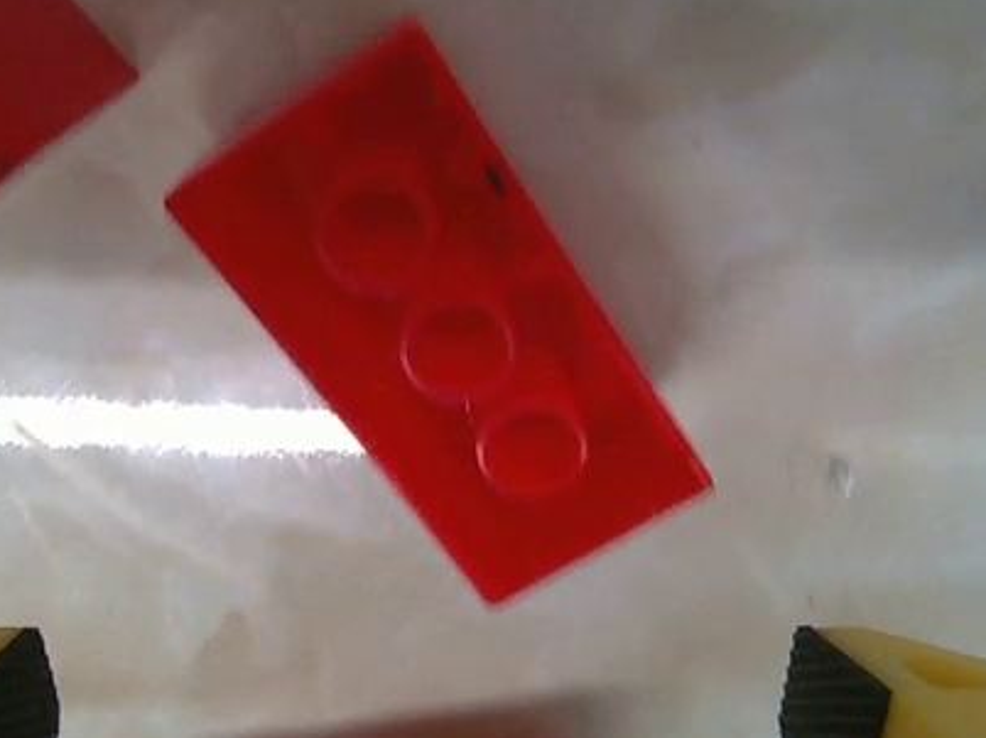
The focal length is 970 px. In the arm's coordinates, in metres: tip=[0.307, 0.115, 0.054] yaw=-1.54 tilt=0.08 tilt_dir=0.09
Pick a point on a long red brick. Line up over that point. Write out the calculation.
Long red brick: pixel (442, 339)
Going straight down, the gripper lands at: (422, 539)
Error right in the image ≈ 0.003 m
Error up in the image ≈ 0.026 m
Image right, in the arm's axes = (cos(yaw), sin(yaw)) = (cos(-1.54), sin(-1.54)) = (0.031, -1.000)
Image up, in the arm's axes = (-sin(yaw), cos(yaw)) = (1.000, 0.031)
Move = error right * image right + error up * image up = 0.003 * (0.031, -1.000) + 0.026 * (1.000, 0.031) = (0.026, -0.002) m
Target = tip + move = (0.307, 0.115) + (0.026, -0.002) = (0.333, 0.113) m
Length of the move = sqrt(0.026^2 + (-0.002)^2) = 0.026 m
Lined up before moving (within 0.02 m)? 0.026 >= 0.02, so no
